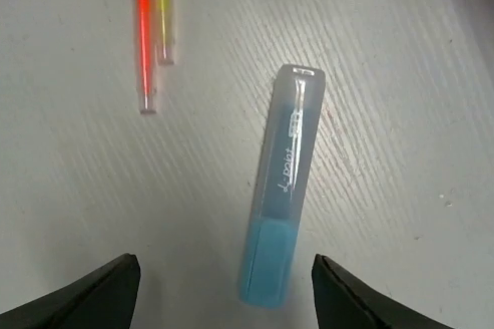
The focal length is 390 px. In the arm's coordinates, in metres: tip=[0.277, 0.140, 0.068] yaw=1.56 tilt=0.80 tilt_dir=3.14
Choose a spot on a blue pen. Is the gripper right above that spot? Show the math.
Blue pen: pixel (298, 89)
Where the gripper would land: (230, 244)
Offset right in the image ≈ 0.032 m
Offset up in the image ≈ 0.075 m
Image right, in the arm's axes = (cos(yaw), sin(yaw)) = (cos(1.56), sin(1.56)) = (0.011, 1.000)
Image up, in the arm's axes = (-sin(yaw), cos(yaw)) = (-1.000, 0.011)
Move = offset right × image right + offset up × image up = 0.032 × (0.011, 1.000) + 0.075 × (-1.000, 0.011) = (-0.075, 0.033) m
Target = tip + move = (0.277, 0.140) + (-0.075, 0.033) = (0.202, 0.173) m
Length of the move = √((-0.075)² + 0.033²) = 0.082 m
Lined up (within 0.02 m)? 0.082 ≥ 0.02, so no
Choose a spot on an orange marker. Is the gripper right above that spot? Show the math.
Orange marker: pixel (144, 24)
Where the gripper would land: (230, 244)
Offset right in the image ≈ -0.042 m
Offset up in the image ≈ 0.107 m
Image right, in the arm's axes = (cos(yaw), sin(yaw)) = (cos(1.56), sin(1.56)) = (0.011, 1.000)
Image up, in the arm's axes = (-sin(yaw), cos(yaw)) = (-1.000, 0.011)
Move = offset right × image right + offset up × image up = -0.042 × (0.011, 1.000) + 0.107 × (-1.000, 0.011) = (-0.107, -0.041) m
Target = tip + move = (0.277, 0.140) + (-0.107, -0.041) = (0.170, 0.099) m
Length of the move = √((-0.107)² + (-0.041)²) = 0.115 m
Lined up (within 0.02 m)? 0.115 ≥ 0.02, so no
